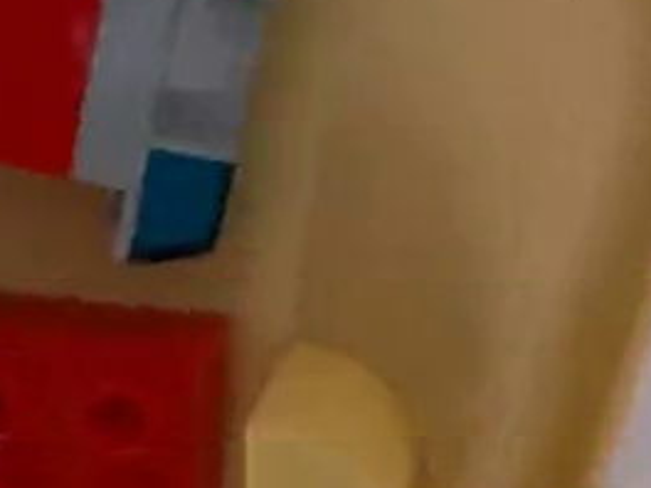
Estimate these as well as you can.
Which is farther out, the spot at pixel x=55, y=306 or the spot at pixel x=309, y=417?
the spot at pixel x=55, y=306
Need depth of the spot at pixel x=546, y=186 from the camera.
5.1 inches
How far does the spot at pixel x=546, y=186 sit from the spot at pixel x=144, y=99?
2.1 inches
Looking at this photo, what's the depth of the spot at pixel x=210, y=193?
4.9 inches
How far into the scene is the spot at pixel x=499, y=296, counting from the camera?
5.2 inches
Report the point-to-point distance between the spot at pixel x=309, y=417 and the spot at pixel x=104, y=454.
1.1 inches
